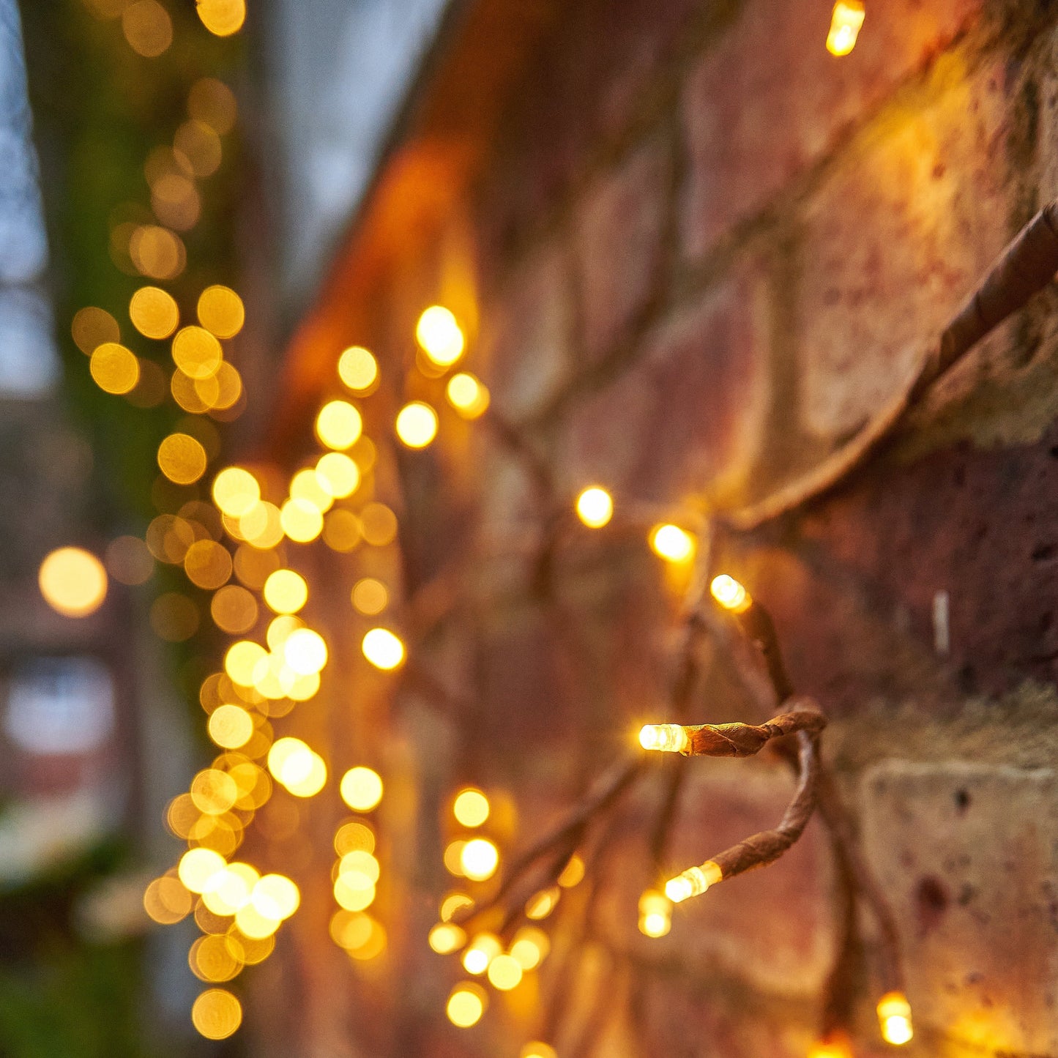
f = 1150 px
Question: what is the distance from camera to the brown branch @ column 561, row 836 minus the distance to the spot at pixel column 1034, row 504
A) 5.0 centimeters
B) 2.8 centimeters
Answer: A) 5.0 centimeters

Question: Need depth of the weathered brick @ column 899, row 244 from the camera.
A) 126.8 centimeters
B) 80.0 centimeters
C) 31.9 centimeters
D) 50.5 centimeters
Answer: C) 31.9 centimeters

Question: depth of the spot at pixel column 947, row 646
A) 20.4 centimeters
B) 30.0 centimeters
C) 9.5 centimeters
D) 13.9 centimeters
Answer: B) 30.0 centimeters

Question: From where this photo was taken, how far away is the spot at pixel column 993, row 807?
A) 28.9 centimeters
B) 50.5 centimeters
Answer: A) 28.9 centimeters

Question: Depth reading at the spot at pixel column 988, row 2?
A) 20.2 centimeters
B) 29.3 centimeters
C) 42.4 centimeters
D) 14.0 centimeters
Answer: B) 29.3 centimeters

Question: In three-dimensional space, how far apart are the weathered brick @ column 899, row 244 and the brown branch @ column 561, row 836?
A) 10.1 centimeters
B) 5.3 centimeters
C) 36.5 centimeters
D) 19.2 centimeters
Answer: D) 19.2 centimeters

